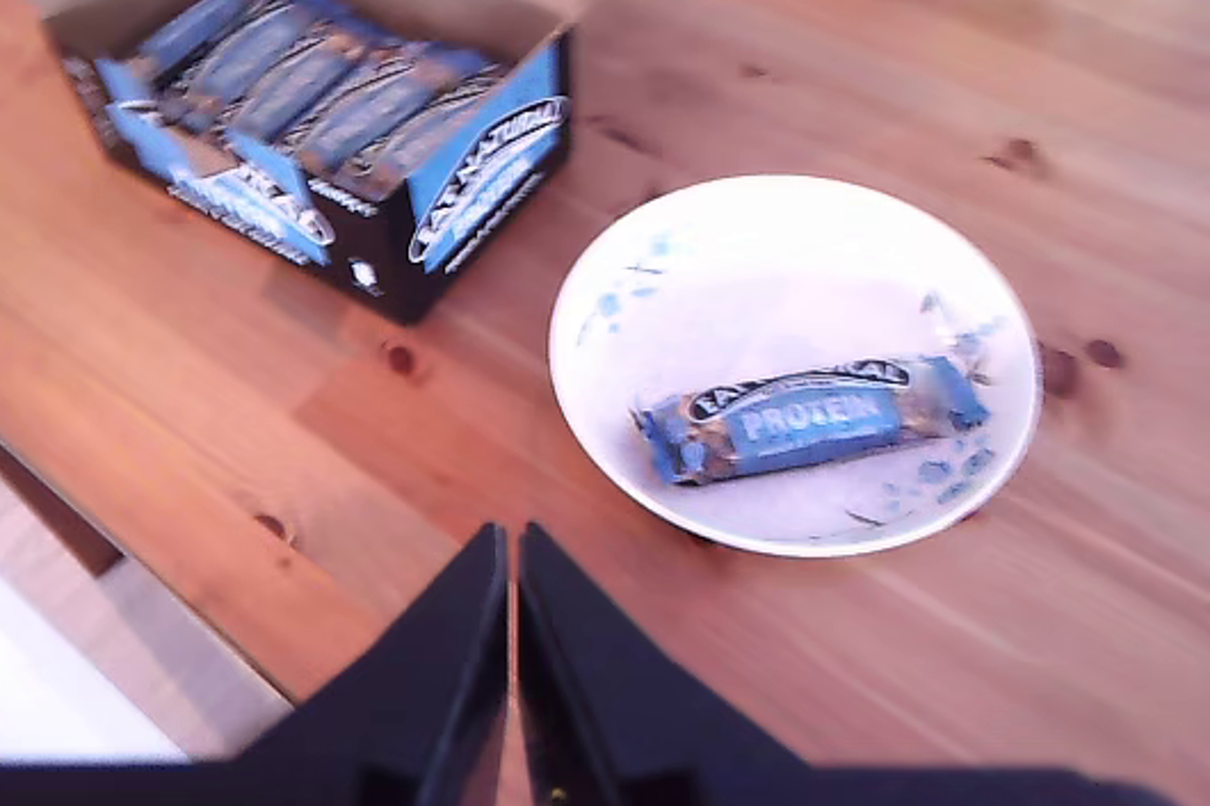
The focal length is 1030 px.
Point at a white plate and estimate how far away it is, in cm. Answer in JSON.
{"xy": [736, 277], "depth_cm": 48.6}
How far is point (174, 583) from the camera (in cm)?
42.8
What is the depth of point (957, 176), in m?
0.525
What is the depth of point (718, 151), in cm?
55.1
